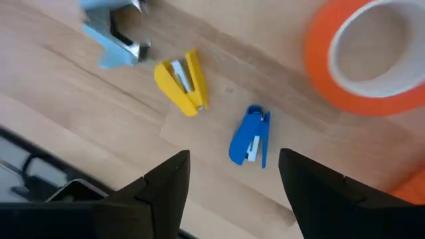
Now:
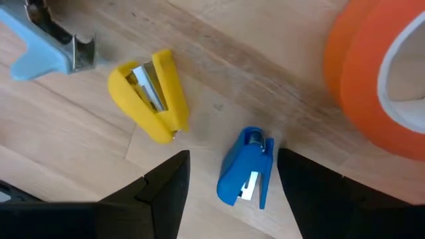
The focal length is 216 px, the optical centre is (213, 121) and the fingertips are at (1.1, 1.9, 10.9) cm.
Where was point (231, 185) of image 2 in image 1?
[239, 148]
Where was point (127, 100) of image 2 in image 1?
[166, 84]
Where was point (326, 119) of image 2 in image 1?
[309, 97]
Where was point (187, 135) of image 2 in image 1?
[207, 112]
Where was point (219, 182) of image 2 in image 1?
[230, 147]
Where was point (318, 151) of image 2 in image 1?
[305, 122]
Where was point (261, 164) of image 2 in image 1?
[261, 129]
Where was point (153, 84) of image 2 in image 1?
[185, 73]
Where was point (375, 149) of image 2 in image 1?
[351, 119]
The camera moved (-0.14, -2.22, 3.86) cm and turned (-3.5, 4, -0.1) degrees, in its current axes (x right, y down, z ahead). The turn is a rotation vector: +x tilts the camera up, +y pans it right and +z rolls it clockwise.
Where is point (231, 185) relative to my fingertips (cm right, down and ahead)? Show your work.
Match in image 1: (239, 148)
Lens distortion: small
With the camera's turn undone = (239, 148) rotated by (3.5, -4, 0.1) degrees = (224, 135)
Disparity in y = 135 - 185 = -50 px
Pixels from centre = 135 - 121 = 14 px
Depth = (focal length * move down - pixels from centre * move ahead) / disparity = (216 * (-2.22) - 14 * 3.86) / (-50) = (-479.52 - 54.04) / (-50) = -533.56 / (-50) = 10.7 cm
Right of the camera = (x - centre x) * depth / focal length = (231 - 213) * 10.7 / 216 = 0.9 cm
Down from the camera = (y - centre y) * depth / focal length = (185 - 121) * 10.7 / 216 = 3.2 cm
Offset = (right, down, depth) - fingertips = (0.9, 3.2, 10.7) - (1.1, 1.9, 10.9) = (-0.2, 1.3, -0.2) cm
Between the fingers? maybe
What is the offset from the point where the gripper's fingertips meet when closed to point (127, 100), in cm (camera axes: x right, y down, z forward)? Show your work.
Match in image 1: (166, 84)
Lens distortion: small
With the camera's turn undone = (166, 84) rotated by (3.5, -4, 0.1) degrees = (149, 69)
Disparity in y = 69 - 100 = -31 px
Pixels from centre = 69 - 121 = -52 px
Depth = (focal length * move down - pixels from centre * move ahead) / disparity = (216 * (-2.22) - (-52) * 3.86) / (-31) = (-479.52 - (-200.72)) / (-31) = -278.8 / (-31) = 9.0 cm
Right of the camera = (x - centre x) * depth / focal length = (127 - 213) * 9.0 / 216 = -3.6 cm
Down from the camera = (y - centre y) * depth / focal length = (100 - 121) * 9.0 / 216 = -0.9 cm
Offset = (right, down, depth) - fingertips = (-3.6, -0.9, 9.0) - (1.1, 1.9, 10.9) = (-4.7, -2.8, -1.9) cm
Between the fingers? no
